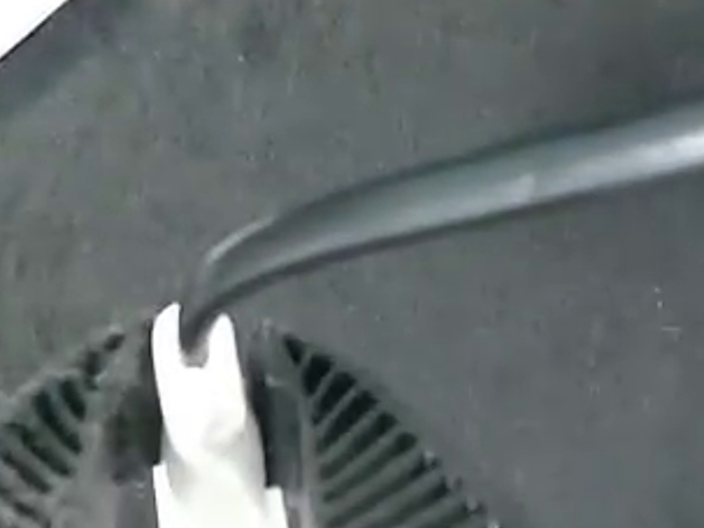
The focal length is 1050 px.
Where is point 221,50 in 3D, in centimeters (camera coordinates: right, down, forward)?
(-2.9, -4.7, 23.1)

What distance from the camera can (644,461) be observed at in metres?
0.23

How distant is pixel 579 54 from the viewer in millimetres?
225

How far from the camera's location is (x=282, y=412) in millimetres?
118

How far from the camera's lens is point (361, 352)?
0.752ft

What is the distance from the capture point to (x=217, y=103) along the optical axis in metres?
0.23

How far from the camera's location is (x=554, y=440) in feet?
0.74

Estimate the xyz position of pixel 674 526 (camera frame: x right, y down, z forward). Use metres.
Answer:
(0.065, 0.053, 0.224)

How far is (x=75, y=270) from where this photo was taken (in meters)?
0.23

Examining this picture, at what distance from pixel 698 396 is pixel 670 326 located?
0.59 inches

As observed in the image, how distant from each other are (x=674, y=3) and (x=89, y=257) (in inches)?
5.38

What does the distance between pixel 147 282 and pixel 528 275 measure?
0.08 m

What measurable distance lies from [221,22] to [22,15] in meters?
0.04

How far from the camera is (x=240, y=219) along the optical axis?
0.757 feet

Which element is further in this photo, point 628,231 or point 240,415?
point 628,231

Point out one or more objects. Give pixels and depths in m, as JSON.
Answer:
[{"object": "white two-prong plug", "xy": [219, 487], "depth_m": 0.125}]

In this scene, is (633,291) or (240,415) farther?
(633,291)
